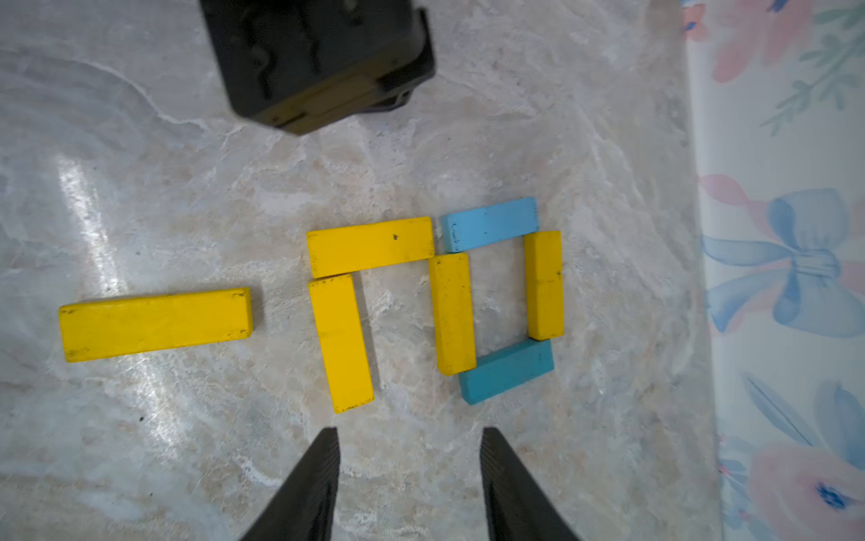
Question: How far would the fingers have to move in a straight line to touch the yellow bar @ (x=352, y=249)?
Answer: 14.3 cm.

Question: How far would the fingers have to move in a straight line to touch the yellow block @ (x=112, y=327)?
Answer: 18.6 cm.

